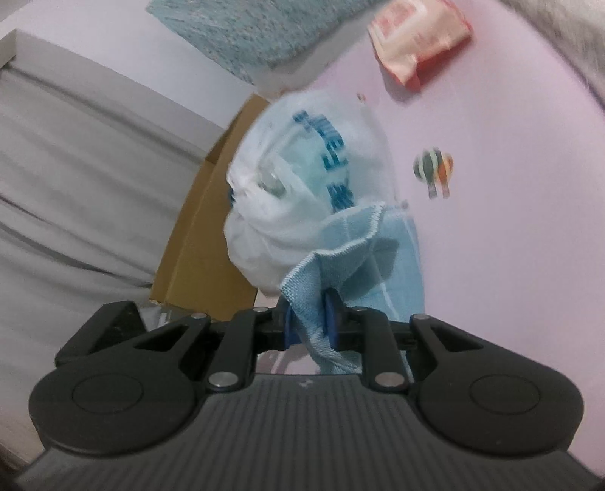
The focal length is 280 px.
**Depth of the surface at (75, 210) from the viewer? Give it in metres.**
1.191 metres.

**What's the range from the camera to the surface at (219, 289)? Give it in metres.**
0.354 metres.

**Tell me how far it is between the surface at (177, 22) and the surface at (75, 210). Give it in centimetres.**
143.6 centimetres.

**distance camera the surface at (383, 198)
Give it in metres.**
0.230 metres.

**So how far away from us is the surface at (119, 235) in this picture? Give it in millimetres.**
1343 millimetres.

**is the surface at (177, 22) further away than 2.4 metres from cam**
No.

